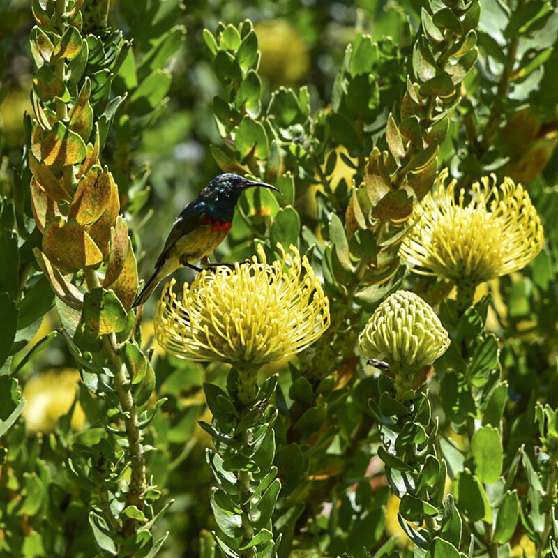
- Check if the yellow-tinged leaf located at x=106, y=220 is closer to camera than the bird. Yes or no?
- Yes
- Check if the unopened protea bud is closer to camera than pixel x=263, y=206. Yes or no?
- Yes
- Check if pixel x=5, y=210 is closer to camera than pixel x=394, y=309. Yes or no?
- No
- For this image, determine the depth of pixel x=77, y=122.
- 0.757 metres
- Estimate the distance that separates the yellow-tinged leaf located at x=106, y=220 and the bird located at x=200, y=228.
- 0.123 metres
